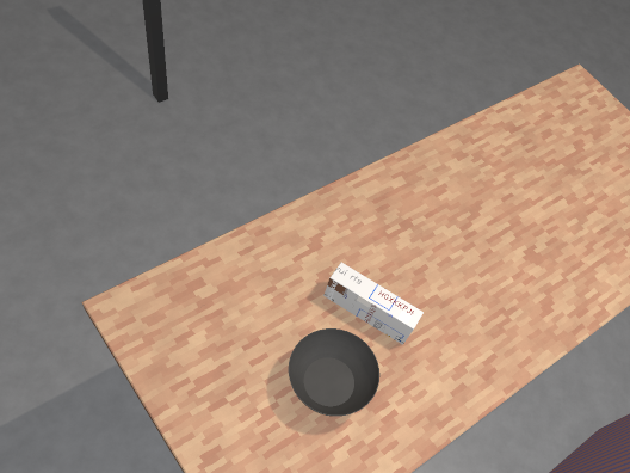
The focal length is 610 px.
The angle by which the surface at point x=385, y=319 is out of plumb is 1°.
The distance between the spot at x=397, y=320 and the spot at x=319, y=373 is 15 centimeters.
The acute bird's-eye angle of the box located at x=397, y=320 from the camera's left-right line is 32°.
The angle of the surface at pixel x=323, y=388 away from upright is 90°.
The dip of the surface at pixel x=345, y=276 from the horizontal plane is 0°.
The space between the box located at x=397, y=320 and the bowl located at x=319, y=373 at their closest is 6 centimeters.
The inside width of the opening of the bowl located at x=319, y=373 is 14 centimeters.
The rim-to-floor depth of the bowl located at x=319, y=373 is 5 centimeters.
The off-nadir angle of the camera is 34°.
